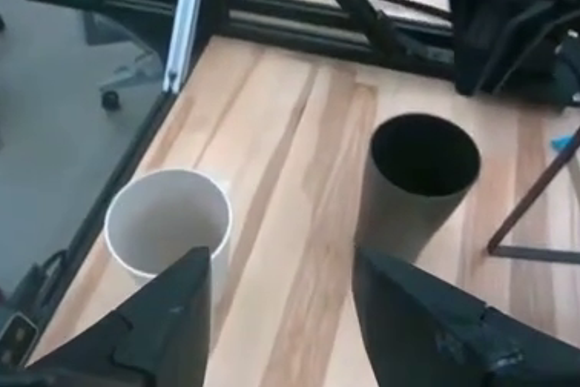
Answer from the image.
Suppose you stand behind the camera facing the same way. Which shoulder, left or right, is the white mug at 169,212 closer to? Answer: left
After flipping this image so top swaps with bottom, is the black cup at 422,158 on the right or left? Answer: right
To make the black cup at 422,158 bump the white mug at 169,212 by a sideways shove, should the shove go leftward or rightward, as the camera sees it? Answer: leftward
